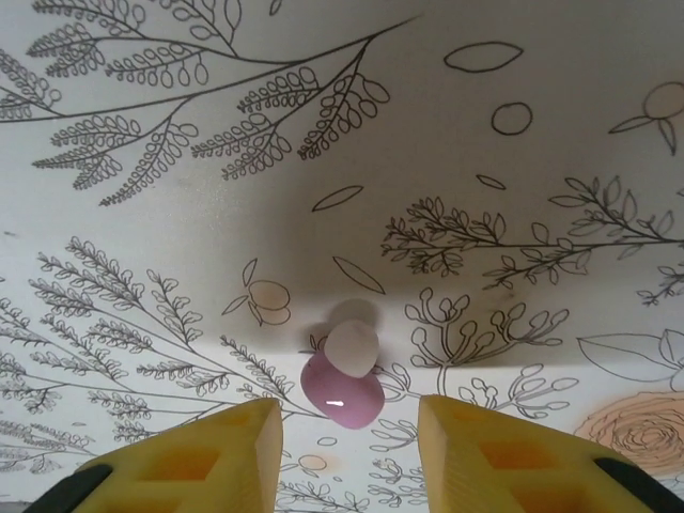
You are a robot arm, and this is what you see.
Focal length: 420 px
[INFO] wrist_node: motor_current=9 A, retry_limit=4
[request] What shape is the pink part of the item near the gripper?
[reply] It is a rounded, smooth oval.
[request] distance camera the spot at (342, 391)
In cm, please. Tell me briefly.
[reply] 9.7 cm or so.
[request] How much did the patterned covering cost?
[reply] Can't tell from the photo.
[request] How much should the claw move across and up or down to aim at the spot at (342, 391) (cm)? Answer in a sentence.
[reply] Move 0.2 cm left and 0.2 cm up.
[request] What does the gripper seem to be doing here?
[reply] It seems to be reaching toward a small item on a patterned surface, perhaps to pick it up.
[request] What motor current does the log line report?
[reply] 9 A
